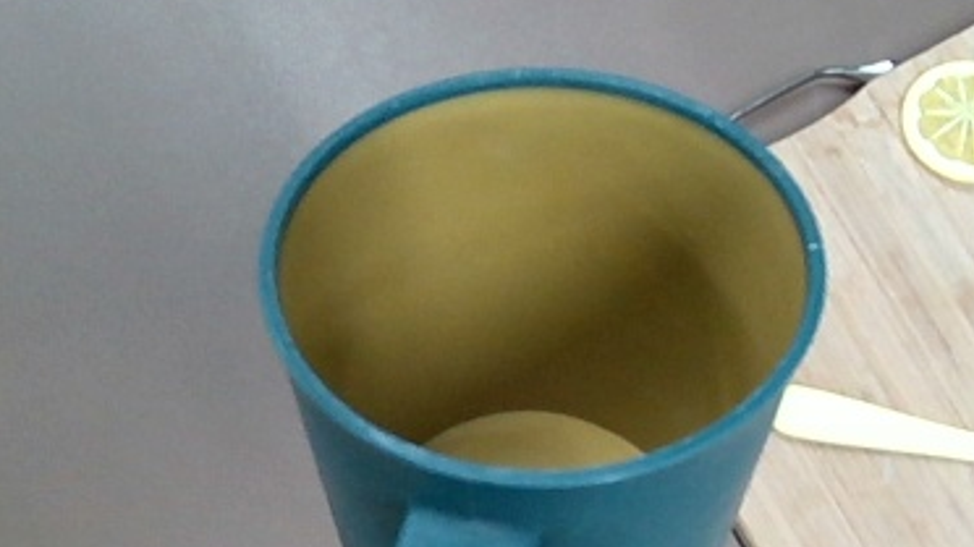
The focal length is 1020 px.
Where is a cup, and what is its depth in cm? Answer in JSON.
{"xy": [543, 281], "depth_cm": 20.3}
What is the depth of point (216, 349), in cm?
47.0
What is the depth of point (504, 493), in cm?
12.9
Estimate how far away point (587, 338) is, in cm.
21.3
